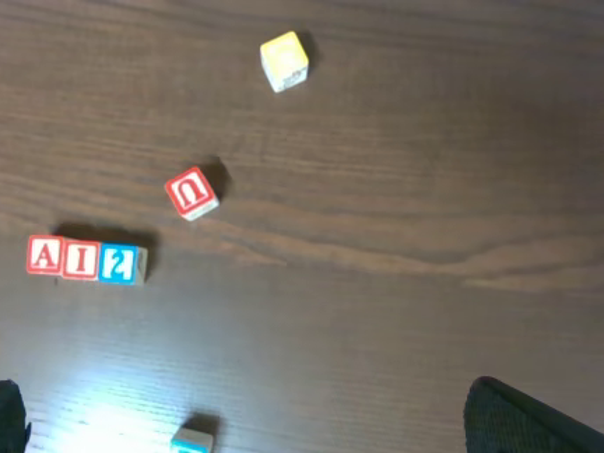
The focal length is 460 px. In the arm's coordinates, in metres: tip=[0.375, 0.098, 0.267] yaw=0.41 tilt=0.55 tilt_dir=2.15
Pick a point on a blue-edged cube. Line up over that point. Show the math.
Blue-edged cube: pixel (190, 442)
Spot straight below the gripper: (273, 331)
Error right in the image ≈ -0.061 m
Error up in the image ≈ -0.083 m
Image right, in the arm's axes = (cos(yaw), sin(yaw)) = (cos(0.41), sin(0.41)) = (0.917, 0.399)
Image up, in the arm's axes = (-sin(yaw), cos(yaw)) = (-0.399, 0.917)
Move = error right × image right + error up × image up = -0.061 × (0.917, 0.399) + (-0.083) × (-0.399, 0.917) = (-0.023, -0.100) m
Goal = tip + move = (0.375, 0.098) + (-0.023, -0.100) = (0.352, -0.002) m
Length of the move = √((-0.023)² + (-0.100)²) = 0.103 m
Already lined up (within 0.02 m)? 0.103 ≥ 0.02, so no
